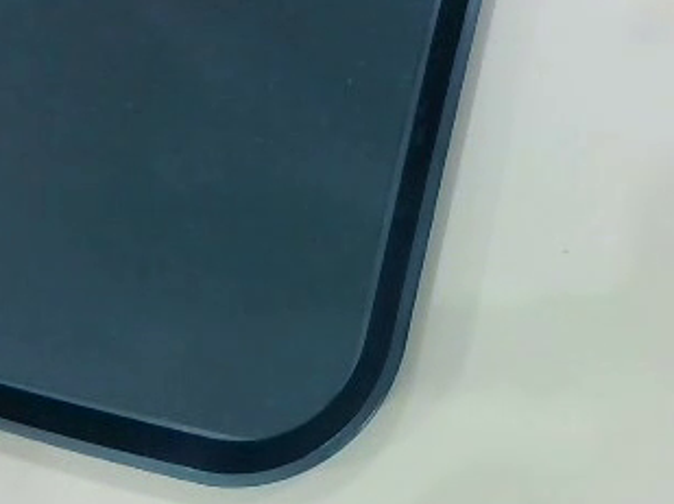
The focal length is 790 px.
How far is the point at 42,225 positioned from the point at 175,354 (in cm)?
7.3

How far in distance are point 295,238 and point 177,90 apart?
0.241ft

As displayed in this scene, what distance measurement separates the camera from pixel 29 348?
28.2 cm

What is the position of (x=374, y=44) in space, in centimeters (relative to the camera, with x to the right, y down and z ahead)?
(1.2, -7.7, 28.5)

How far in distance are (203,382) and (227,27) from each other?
13.2 centimetres

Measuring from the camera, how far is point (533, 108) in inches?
11.06

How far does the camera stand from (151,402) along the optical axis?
0.275 m

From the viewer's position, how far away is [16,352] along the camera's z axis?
0.283 m

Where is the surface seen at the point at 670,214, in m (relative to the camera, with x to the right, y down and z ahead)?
(0.122, -0.016, 0.272)

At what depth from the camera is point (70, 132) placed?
292 millimetres

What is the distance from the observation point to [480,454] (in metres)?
0.267

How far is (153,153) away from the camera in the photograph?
0.287 m

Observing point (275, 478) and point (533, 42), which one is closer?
point (275, 478)

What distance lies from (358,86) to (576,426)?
0.146 meters

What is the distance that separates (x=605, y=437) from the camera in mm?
264

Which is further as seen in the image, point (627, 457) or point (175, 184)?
point (175, 184)

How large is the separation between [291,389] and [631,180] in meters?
0.144

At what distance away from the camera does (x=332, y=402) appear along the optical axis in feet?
0.880

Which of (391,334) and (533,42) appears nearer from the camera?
(391,334)

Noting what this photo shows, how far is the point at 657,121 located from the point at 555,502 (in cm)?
14.7

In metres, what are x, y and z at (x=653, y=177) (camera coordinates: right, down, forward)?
(0.115, -0.029, 0.274)
